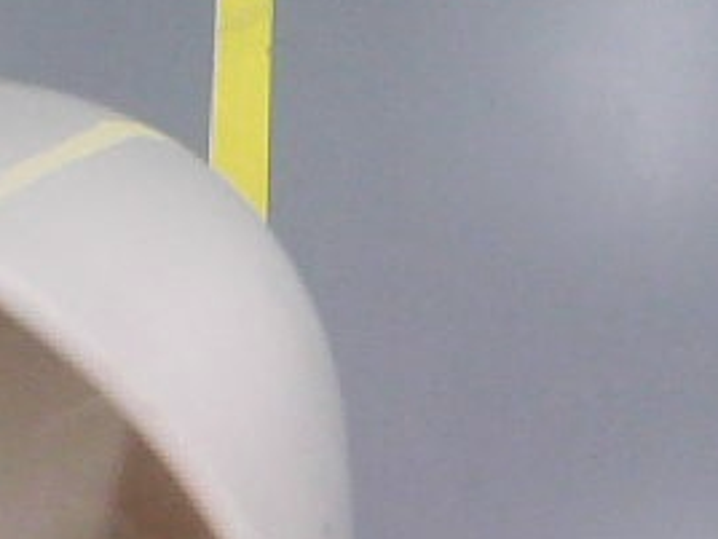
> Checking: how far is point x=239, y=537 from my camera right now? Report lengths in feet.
0.3 feet.
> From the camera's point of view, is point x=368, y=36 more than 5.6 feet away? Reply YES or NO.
NO.
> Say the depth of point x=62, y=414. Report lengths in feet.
0.6 feet.
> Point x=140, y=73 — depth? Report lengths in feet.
4.3 feet.
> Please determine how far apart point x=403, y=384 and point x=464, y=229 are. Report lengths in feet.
0.5 feet.
